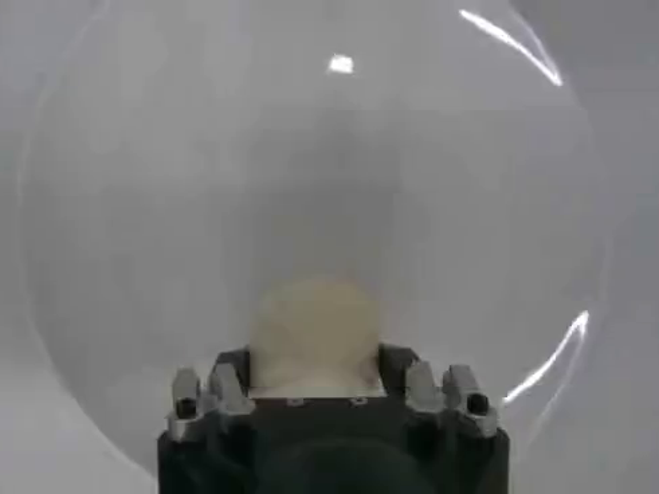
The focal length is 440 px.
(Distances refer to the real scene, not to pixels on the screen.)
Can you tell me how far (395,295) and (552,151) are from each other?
123 mm

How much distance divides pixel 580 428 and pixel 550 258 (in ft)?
0.33

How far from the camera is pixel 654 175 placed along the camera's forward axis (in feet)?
0.94

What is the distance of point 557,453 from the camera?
10.13 inches

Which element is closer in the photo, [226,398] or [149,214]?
[226,398]

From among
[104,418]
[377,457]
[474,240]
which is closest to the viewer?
[377,457]

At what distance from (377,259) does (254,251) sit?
0.07 meters

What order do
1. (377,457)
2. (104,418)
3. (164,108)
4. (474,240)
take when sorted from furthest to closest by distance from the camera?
(474,240) → (164,108) → (104,418) → (377,457)

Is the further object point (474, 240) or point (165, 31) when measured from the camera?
point (474, 240)

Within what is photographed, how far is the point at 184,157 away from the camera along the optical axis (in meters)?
0.23

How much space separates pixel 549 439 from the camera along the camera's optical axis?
258mm

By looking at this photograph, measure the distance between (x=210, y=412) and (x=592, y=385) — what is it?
0.777 feet

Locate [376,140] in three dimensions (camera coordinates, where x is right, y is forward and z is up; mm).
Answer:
(26, 253, 61)

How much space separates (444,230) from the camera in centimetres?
25.6

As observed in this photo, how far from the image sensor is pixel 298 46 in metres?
0.25

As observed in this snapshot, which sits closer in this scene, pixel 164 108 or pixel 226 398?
pixel 226 398

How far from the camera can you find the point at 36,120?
0.660 feet

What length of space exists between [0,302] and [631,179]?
1.220 ft

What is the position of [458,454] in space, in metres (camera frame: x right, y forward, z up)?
(0.035, 0.122, -0.057)

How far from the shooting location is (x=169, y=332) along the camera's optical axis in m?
0.22

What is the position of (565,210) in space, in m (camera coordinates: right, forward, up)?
(0.134, 0.260, 0.021)

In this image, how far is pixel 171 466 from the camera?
111mm

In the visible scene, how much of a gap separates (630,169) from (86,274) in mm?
323
